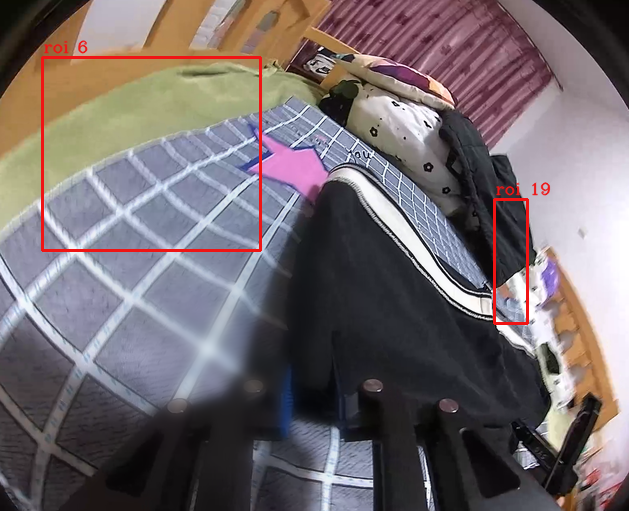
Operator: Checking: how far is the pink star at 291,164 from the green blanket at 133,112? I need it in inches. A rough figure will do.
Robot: Close to 8 in.
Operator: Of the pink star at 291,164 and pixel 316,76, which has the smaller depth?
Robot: It's the pink star at 291,164.
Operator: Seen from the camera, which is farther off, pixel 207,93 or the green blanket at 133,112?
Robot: I'd go with pixel 207,93.
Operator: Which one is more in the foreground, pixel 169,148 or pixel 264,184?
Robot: Pixel 169,148, it seems.
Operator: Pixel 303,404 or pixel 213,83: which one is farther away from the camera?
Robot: My answer is pixel 213,83.
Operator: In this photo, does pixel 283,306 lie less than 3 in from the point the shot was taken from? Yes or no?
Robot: No
